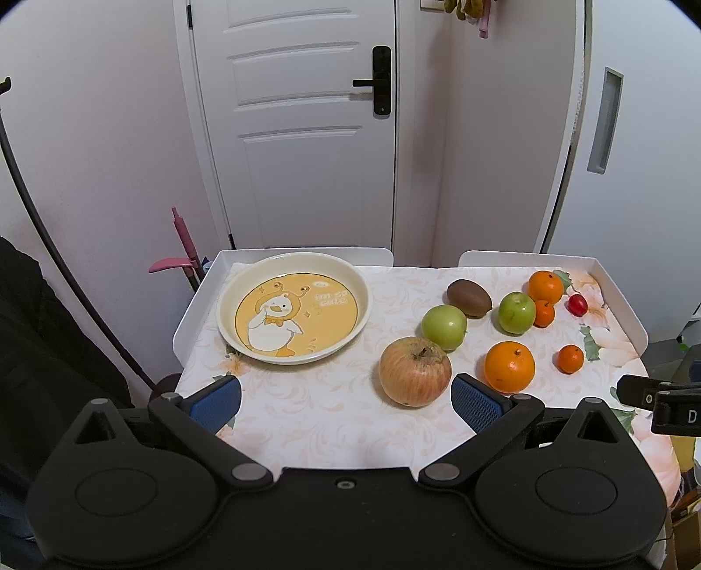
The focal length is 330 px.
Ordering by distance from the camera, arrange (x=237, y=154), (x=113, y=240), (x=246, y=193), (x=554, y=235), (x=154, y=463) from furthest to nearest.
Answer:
1. (x=246, y=193)
2. (x=237, y=154)
3. (x=113, y=240)
4. (x=554, y=235)
5. (x=154, y=463)

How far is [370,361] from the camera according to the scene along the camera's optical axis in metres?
0.380

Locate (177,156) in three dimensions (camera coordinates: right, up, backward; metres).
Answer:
(-0.644, 0.560, -1.041)

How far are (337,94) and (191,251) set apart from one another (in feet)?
2.775

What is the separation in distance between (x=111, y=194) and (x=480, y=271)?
0.940 meters

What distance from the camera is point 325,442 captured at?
0.306m

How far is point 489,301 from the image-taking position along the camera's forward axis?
1.350ft

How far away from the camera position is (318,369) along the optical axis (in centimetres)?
37.2

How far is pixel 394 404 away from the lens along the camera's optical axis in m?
0.335

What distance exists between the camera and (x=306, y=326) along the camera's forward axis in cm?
41.4

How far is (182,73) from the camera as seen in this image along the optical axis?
927mm

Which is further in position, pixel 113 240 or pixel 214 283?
pixel 113 240

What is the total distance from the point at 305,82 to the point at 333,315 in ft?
3.366

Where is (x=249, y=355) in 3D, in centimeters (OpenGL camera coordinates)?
(-10.6, -5.7, -34.7)

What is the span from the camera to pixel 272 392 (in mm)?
351

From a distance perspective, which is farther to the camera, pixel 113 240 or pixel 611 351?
pixel 113 240

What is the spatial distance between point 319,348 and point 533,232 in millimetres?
466

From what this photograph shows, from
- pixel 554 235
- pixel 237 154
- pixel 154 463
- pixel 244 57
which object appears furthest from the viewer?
pixel 237 154

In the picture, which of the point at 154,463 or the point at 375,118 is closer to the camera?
the point at 154,463

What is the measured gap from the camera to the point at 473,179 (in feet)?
2.837

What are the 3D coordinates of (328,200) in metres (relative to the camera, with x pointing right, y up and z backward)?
(-0.076, 0.440, -1.355)

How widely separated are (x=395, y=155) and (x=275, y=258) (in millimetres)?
942

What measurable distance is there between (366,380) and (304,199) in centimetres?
114.8
